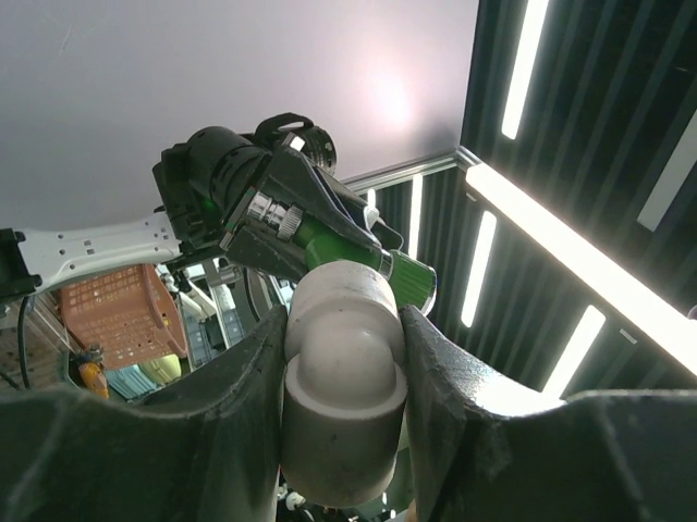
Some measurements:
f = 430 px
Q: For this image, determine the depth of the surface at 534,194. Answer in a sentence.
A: Along the camera's viewing axis, the surface at 534,194 is 252.4 cm out.
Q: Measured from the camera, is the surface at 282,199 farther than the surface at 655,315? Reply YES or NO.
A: NO
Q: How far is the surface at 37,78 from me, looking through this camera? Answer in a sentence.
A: Relative to the camera, the surface at 37,78 sits at a depth of 58.7 cm.
